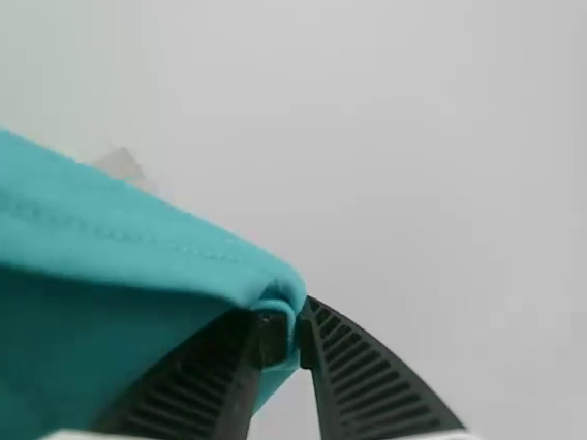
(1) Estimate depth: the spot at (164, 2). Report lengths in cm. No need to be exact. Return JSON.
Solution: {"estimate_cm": 45}
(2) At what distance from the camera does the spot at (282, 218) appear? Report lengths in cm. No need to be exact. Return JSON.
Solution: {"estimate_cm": 44}
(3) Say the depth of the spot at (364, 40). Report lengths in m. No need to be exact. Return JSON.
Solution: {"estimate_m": 0.45}
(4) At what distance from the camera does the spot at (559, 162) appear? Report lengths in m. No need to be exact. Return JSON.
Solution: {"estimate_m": 0.46}
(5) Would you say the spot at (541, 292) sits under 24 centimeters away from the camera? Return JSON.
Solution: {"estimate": false}
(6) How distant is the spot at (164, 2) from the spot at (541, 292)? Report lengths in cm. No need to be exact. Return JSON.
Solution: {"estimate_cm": 46}
